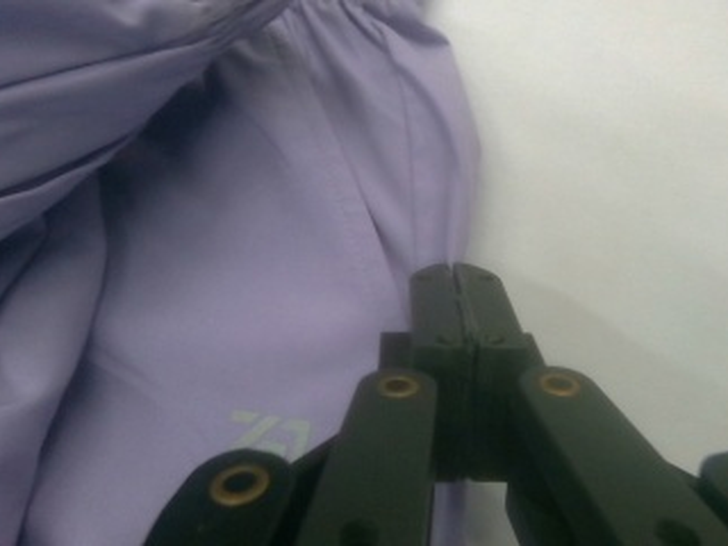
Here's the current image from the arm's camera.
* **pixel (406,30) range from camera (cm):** 16.0
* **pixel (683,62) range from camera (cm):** 13.6
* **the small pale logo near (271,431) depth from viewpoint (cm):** 10.7
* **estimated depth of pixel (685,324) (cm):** 10.8
